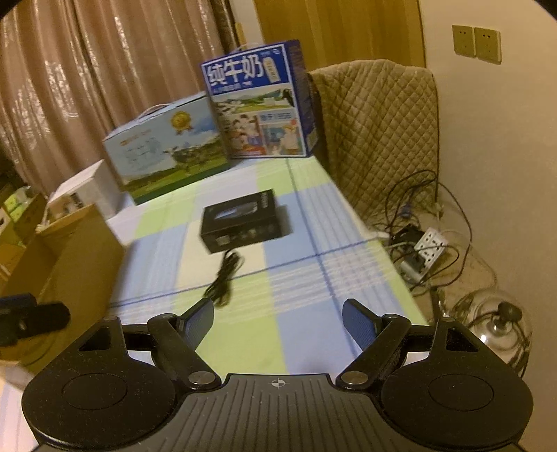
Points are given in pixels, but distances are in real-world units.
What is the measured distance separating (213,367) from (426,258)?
597 mm

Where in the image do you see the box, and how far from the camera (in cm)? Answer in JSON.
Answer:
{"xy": [242, 221], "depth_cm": 39.0}

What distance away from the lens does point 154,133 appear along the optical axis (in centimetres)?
51.5

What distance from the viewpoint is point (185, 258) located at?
42.5 centimetres

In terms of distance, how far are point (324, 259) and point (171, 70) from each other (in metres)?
1.41

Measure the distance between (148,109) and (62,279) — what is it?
1.32m

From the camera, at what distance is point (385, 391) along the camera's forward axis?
50 mm

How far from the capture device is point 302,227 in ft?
1.38

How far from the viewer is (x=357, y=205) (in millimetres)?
781

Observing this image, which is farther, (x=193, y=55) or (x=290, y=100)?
(x=193, y=55)

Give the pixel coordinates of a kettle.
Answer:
[501,325]

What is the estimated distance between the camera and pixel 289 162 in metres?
0.59

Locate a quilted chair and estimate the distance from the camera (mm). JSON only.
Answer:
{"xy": [379, 132], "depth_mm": 662}

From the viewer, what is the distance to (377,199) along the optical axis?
78.3 cm

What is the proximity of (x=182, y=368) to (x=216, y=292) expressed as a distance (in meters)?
0.29

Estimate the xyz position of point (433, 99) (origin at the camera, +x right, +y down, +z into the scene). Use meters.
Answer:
(0.484, -0.441, 0.615)

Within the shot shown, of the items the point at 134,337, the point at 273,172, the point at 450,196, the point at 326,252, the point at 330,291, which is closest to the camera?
the point at 134,337

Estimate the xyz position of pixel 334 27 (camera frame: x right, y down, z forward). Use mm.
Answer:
(149, -565, 504)

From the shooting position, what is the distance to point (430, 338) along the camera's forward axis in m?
0.08

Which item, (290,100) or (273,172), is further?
(273,172)

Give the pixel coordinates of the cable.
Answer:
[225, 278]
